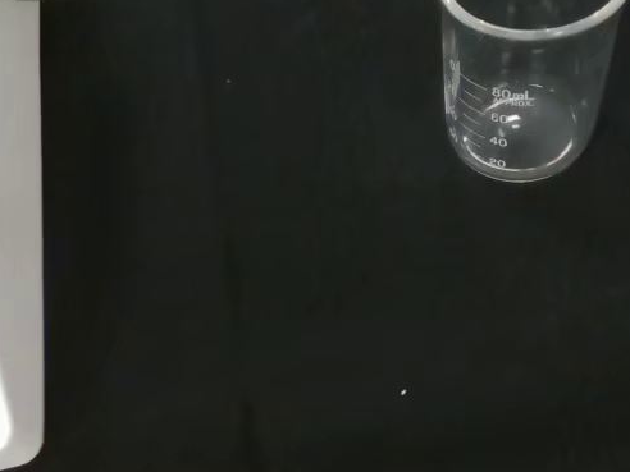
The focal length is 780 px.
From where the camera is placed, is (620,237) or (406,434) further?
(620,237)

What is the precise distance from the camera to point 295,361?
0.250m

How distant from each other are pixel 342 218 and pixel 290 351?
0.052 metres

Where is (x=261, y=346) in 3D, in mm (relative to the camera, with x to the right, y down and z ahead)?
(-17, 36, 254)

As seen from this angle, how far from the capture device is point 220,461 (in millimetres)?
238

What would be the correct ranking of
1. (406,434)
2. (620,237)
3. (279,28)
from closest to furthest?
(406,434), (620,237), (279,28)

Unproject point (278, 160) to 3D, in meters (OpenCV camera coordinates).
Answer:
(-0.014, -0.028, 0.289)

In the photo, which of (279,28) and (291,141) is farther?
(279,28)

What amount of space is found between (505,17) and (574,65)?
40 mm

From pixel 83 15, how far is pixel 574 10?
0.208 metres

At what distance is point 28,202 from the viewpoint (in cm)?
27.6

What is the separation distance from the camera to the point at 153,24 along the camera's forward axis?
33.3 cm

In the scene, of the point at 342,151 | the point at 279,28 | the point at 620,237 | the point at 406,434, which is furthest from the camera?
the point at 279,28

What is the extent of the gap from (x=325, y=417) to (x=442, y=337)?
0.145 ft

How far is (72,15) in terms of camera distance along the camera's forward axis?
342mm

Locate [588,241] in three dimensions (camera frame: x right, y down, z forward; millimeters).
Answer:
(89, 2, 257)

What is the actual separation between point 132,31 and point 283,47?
2.68 inches

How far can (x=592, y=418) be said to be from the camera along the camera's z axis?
0.753 feet

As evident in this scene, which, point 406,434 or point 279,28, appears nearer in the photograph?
point 406,434

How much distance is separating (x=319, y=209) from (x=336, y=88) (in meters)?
0.055

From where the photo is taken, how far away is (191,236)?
0.279 meters

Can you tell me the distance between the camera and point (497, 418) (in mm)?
233

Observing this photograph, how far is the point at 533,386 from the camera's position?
0.236 metres
